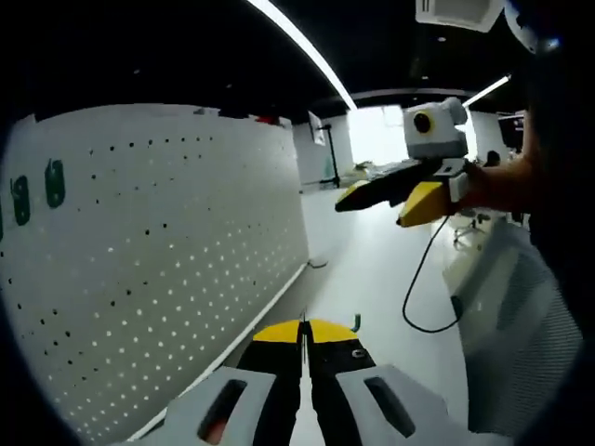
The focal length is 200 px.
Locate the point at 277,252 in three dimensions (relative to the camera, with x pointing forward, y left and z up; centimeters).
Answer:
(42.3, 5.1, -5.2)

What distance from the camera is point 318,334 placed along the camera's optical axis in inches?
3.41

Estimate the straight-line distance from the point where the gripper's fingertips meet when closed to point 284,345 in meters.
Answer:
0.046

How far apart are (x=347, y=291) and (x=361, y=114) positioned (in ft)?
17.494

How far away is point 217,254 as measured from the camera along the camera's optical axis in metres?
0.273

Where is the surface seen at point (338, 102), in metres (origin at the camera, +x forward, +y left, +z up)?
(4.264, -0.970, 3.218)

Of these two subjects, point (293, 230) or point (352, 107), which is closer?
point (293, 230)

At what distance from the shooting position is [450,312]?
257mm

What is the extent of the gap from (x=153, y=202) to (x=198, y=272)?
11.3cm

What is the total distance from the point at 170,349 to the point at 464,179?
38.0cm

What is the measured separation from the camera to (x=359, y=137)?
15.025ft

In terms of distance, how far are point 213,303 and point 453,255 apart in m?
2.297

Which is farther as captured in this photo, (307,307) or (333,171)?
(333,171)

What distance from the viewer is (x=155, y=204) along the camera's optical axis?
18.3 centimetres

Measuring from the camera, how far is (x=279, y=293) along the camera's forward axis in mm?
427

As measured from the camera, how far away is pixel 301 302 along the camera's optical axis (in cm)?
39.4

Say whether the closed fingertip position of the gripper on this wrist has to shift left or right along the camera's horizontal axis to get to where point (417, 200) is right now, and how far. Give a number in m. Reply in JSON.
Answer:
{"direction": "right", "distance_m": 0.093}

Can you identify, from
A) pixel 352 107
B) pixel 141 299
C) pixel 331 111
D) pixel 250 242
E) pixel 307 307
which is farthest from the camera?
pixel 331 111

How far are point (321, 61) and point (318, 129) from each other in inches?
48.83

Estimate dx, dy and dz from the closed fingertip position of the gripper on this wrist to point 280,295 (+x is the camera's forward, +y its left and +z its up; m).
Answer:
(0.303, 0.044, -0.100)

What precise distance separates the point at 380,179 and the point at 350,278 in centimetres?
29.9

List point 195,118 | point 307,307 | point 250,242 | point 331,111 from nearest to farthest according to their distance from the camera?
point 195,118
point 250,242
point 307,307
point 331,111

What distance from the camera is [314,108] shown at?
459.6 cm

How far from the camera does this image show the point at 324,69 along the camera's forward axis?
2279mm

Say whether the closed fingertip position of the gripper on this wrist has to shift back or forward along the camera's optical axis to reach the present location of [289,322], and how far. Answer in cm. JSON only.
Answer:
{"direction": "back", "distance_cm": 2.1}

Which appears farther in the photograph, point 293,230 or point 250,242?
point 293,230

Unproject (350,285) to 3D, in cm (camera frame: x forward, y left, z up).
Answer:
(42.1, -11.2, -12.9)
